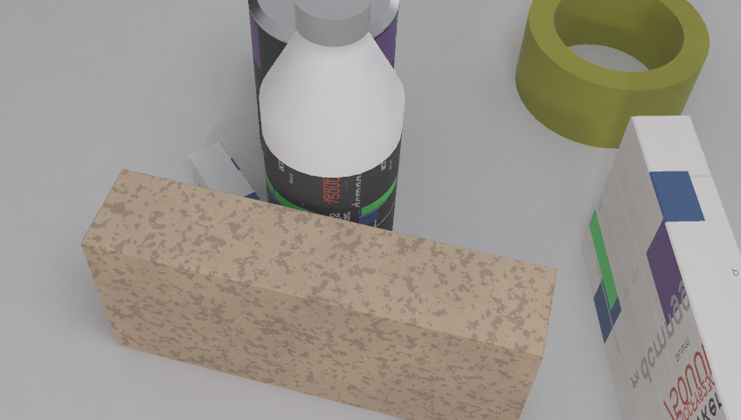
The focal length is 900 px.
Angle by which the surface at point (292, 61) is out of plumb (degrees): 27
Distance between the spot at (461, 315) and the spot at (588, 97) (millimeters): 201
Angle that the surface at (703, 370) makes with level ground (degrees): 90
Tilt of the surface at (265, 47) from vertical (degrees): 0
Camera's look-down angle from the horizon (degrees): 52
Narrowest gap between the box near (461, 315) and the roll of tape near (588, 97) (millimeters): 157
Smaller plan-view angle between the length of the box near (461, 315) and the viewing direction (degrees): 78
